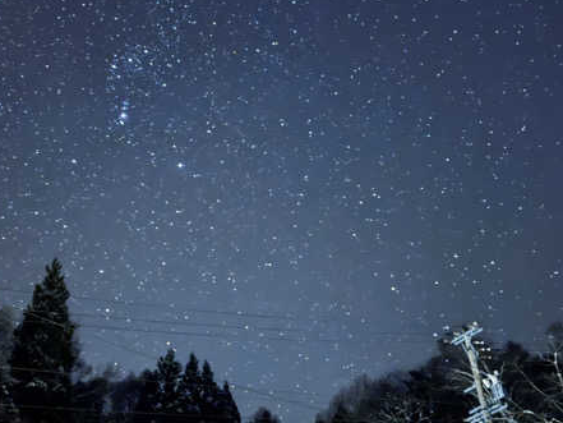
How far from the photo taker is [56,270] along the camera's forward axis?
927 inches

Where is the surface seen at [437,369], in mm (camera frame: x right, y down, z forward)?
(7540, 7910, 27444)

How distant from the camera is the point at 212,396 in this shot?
103 ft

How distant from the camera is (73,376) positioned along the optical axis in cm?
2200

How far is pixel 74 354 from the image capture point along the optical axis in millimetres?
21563

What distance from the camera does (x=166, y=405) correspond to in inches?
1134

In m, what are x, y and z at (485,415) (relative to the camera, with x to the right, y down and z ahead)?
(5.32, 5.45, 14.76)

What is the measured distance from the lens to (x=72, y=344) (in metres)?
21.6

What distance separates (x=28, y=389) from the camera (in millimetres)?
19502

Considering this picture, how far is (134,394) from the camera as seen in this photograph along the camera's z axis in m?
33.6

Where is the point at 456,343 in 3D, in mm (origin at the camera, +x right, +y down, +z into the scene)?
(4955, 3858, 16182)

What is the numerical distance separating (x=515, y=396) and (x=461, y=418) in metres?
2.49

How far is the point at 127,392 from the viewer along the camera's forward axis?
3332cm
